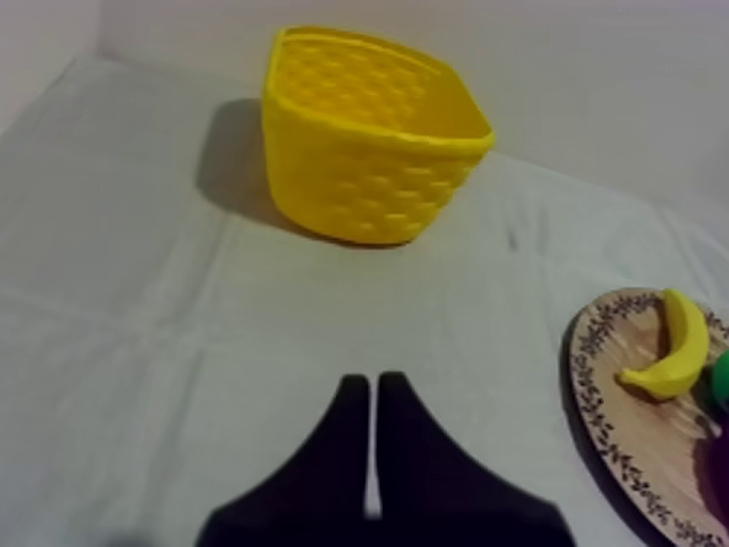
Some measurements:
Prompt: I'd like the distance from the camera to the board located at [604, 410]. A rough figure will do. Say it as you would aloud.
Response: Thirty-nine centimetres

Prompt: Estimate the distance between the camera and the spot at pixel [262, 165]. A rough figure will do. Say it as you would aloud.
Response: Fifty-four centimetres

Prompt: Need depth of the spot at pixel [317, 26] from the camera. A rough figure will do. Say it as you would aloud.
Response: Fifty-four centimetres

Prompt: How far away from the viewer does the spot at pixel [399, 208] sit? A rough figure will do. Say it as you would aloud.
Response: Forty-five centimetres

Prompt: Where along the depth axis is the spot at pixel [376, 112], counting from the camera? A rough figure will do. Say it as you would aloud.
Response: Sixty-one centimetres

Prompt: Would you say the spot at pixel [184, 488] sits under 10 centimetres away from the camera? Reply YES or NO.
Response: NO

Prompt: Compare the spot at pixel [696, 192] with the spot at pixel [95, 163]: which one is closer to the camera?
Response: The spot at pixel [95, 163]

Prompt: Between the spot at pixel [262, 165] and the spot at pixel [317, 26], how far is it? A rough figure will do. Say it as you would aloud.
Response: Sixteen centimetres

